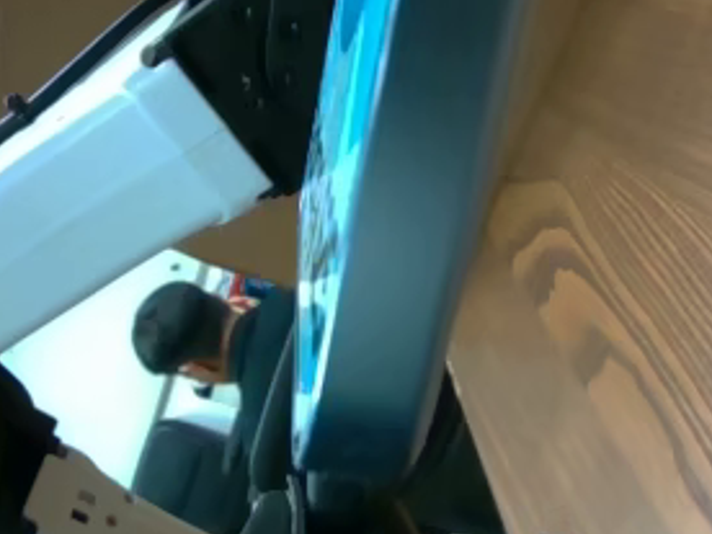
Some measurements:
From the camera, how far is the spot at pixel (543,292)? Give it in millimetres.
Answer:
Roughly 737 mm.
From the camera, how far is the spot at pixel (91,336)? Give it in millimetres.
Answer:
Roughly 3063 mm.
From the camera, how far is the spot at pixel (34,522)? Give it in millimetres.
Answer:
Roughly 338 mm.
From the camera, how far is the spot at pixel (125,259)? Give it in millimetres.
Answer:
Roughly 261 mm.
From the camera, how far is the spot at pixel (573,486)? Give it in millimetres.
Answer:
Roughly 606 mm.
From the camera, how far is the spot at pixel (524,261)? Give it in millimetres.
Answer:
Roughly 792 mm.
